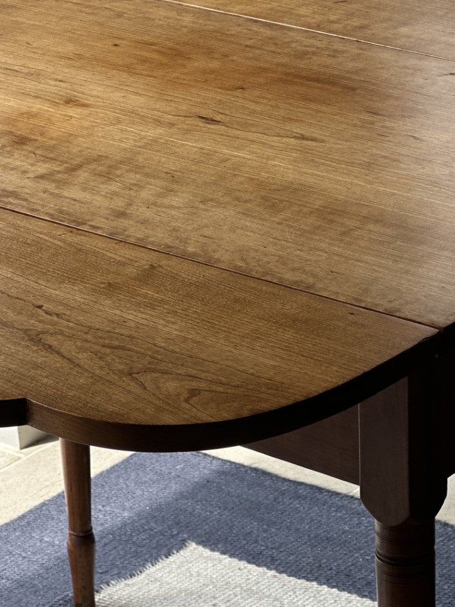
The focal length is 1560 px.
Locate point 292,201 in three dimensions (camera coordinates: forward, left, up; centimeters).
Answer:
(127, -5, 8)

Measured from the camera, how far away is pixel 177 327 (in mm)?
1072

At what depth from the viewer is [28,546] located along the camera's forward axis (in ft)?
7.73

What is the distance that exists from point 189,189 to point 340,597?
3.44ft

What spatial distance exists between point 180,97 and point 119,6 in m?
0.32

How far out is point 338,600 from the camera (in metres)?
2.18

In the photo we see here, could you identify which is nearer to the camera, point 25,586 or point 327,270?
point 327,270

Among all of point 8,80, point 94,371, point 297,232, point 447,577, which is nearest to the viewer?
point 94,371

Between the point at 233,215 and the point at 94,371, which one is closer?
the point at 94,371

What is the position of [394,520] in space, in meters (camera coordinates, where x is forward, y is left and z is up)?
(1.18, -0.12, -0.16)

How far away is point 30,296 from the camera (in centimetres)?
112

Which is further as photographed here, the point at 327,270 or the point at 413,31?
the point at 413,31

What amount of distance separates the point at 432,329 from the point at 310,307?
9 centimetres

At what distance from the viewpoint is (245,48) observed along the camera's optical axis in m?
1.62

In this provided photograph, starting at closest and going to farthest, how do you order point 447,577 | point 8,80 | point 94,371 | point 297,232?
1. point 94,371
2. point 297,232
3. point 8,80
4. point 447,577

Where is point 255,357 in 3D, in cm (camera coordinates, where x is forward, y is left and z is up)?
(103, -2, -4)

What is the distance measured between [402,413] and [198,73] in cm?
54

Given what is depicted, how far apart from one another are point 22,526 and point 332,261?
136 centimetres

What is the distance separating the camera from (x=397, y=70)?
1.56m

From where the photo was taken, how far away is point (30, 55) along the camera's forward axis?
1.62 m

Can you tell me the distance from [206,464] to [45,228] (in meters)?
1.39

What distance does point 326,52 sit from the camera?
1.61 metres

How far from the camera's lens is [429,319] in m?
1.07
